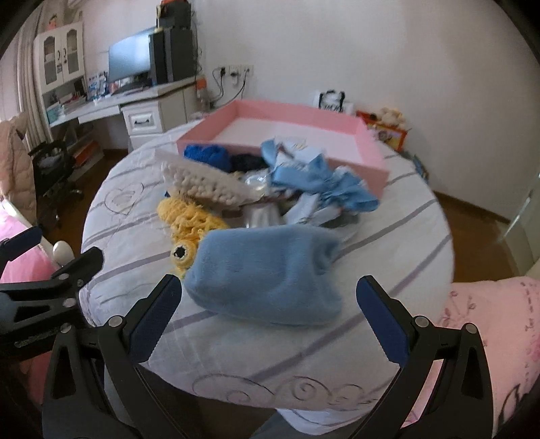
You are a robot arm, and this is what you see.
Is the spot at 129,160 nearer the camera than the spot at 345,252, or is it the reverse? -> the spot at 345,252
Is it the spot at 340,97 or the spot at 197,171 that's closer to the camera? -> the spot at 197,171
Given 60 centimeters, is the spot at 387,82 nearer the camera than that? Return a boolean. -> false
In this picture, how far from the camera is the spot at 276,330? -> 14 centimeters
